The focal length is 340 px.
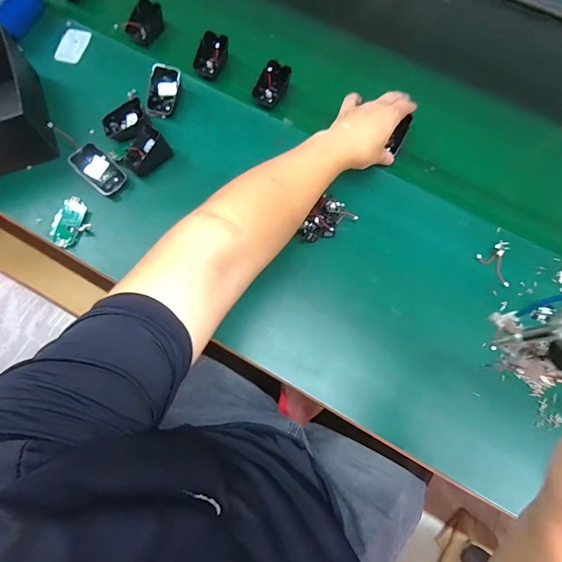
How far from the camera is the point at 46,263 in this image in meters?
0.719

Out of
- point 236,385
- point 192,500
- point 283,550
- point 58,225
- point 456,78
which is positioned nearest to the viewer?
point 192,500

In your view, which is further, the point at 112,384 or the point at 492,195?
the point at 492,195

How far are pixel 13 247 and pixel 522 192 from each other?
51.11 inches

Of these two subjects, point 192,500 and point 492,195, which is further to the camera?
point 492,195

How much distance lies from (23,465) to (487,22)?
128.0cm

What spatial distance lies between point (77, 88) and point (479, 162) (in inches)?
43.80

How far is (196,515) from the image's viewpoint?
0.890ft

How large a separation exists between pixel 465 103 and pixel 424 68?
0.164 m

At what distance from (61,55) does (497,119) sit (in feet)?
3.595

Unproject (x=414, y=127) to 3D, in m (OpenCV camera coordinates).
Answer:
(0.450, -0.518, 1.148)

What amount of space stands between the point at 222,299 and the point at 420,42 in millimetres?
1125

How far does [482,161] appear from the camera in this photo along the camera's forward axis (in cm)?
108.6

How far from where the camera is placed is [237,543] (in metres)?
0.292

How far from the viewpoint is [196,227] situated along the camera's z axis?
0.303 meters

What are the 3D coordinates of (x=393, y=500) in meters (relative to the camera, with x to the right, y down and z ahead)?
(0.157, 0.307, 0.475)

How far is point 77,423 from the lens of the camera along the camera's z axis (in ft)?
0.644

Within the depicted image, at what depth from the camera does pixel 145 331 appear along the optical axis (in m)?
0.247

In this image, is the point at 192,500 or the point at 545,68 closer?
the point at 192,500

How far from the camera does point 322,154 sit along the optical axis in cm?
39.9

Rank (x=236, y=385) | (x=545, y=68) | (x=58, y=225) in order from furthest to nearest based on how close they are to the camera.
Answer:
(x=545, y=68) → (x=236, y=385) → (x=58, y=225)

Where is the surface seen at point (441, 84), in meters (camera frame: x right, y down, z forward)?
(0.493, -0.602, 1.044)

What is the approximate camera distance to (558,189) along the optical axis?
94.2 centimetres
